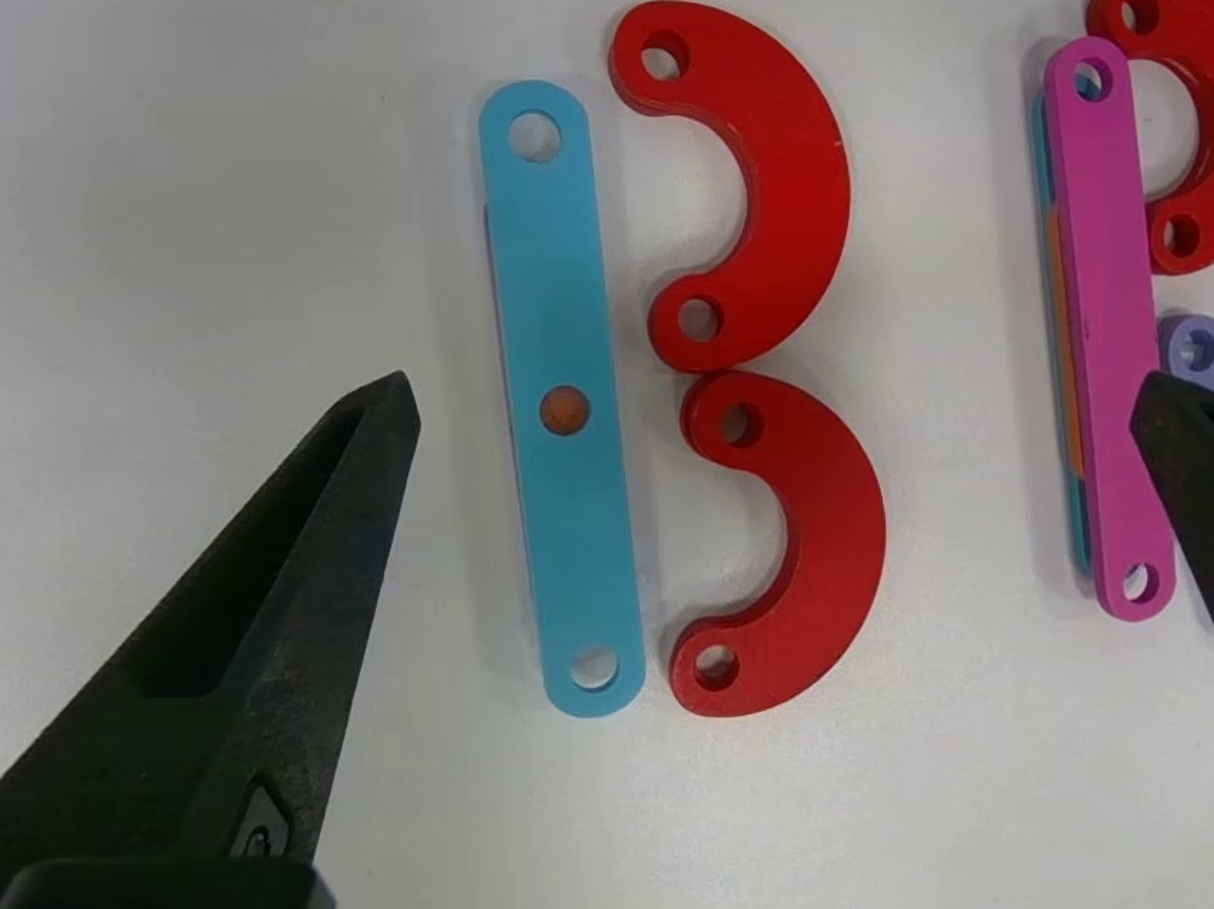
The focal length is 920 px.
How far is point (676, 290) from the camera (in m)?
0.182
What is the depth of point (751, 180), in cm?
18.6
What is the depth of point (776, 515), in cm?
19.8
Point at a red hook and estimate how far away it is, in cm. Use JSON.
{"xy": [741, 89], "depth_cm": 18.2}
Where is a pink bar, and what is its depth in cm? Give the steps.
Pixel: (1091, 124)
Opposite edges: (1083, 39), (1142, 618)
Apparent span = √((1142 - 1083)² + (618 - 39)²) = 582 px
Physical span ≈ 13.0 cm
Depth = focal length · physical span / apparent span = 920 · 13.0 / 582 = 20.5 cm
